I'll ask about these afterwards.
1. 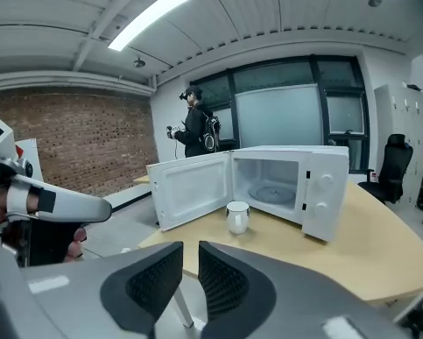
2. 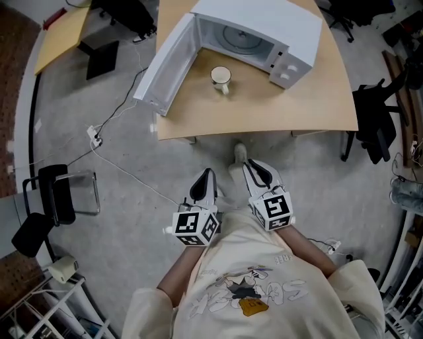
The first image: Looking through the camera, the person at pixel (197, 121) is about 140 centimetres away.
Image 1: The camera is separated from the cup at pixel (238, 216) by 39 centimetres.
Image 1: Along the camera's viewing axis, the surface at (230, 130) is 281 centimetres out.
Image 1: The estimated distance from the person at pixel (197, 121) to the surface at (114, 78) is 216 centimetres.
